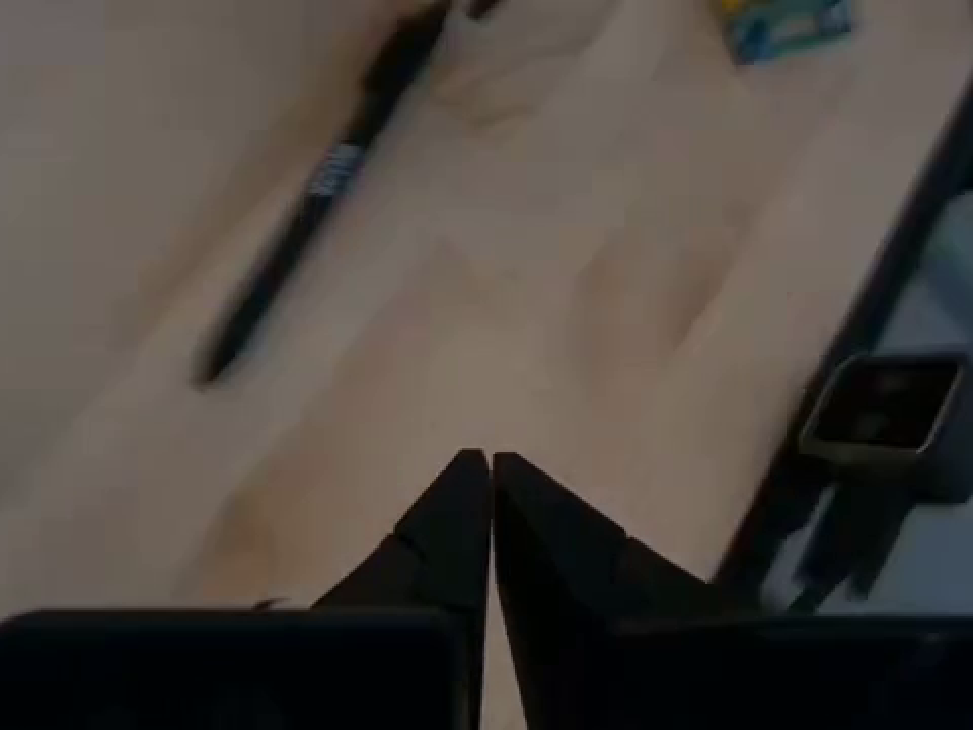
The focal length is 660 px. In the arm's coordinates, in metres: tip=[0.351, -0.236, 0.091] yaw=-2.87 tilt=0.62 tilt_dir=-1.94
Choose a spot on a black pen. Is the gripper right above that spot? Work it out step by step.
Black pen: at (410, 47)
Where the gripper would land: (345, 476)
Offset right in the picture ≈ 0.018 m
Offset up in the picture ≈ 0.138 m
Picture right, in the arm's axes = (cos(yaw), sin(yaw)) = (cos(-2.87), sin(-2.87)) = (-0.963, -0.268)
Picture up, in the arm's axes = (-sin(yaw), cos(yaw)) = (0.268, -0.963)
Move = offset right * picture right + offset up * picture up = 0.018 * (-0.963, -0.268) + 0.138 * (0.268, -0.963) = (0.020, -0.138) m
Target = tip + move = (0.351, -0.236) + (0.020, -0.138) = (0.371, -0.374) m
Length of the move = sqrt(0.020^2 + (-0.138)^2) = 0.139 m
Lined up (within 0.02 m)? 0.139 >= 0.02, so no
